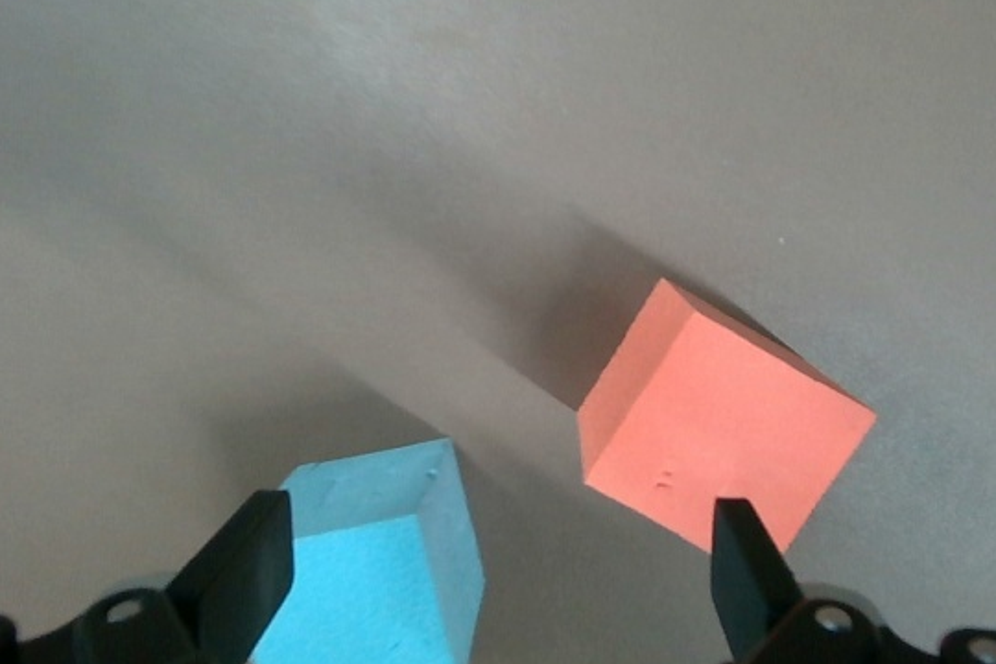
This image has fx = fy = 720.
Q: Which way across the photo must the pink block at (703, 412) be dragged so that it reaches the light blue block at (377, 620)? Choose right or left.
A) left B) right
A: A)
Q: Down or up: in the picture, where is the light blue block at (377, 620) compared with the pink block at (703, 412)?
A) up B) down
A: B)
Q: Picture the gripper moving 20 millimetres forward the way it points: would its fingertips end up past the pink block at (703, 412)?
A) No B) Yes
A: A)
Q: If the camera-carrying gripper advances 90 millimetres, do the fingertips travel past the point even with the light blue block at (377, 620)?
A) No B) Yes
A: B)
